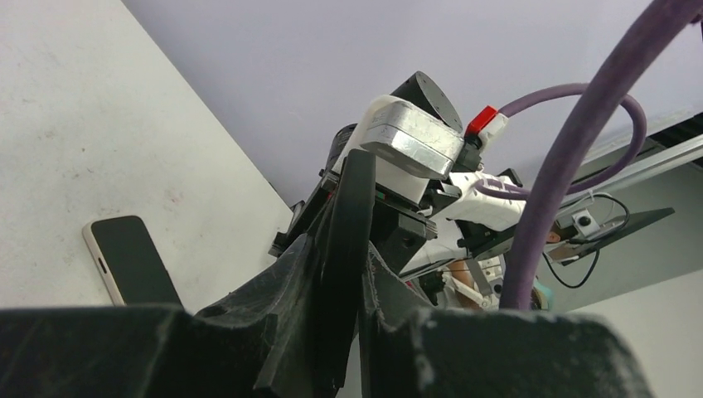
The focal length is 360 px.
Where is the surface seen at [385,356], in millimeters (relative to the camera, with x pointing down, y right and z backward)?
(13, 3, -32)

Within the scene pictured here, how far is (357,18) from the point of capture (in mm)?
687

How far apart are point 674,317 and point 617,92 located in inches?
111.41

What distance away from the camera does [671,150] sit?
0.735 m

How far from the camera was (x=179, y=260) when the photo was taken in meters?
0.498

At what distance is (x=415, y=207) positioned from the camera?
22.6 cm

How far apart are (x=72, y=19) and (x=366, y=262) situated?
2.140 feet

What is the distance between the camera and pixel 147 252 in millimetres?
445

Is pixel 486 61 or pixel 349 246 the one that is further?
pixel 486 61

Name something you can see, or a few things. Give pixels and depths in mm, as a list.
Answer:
- silver box (410, 141): 175 mm

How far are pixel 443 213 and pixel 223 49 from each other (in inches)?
23.07

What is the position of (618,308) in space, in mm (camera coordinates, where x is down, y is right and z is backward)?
(668, 1701, -2244)

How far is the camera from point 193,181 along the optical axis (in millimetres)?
595

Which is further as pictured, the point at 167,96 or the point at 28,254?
the point at 167,96

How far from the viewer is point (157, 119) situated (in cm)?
58.3

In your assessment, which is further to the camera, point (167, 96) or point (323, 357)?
point (167, 96)

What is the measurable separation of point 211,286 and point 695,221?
2.947m

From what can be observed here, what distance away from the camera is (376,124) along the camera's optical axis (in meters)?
0.187
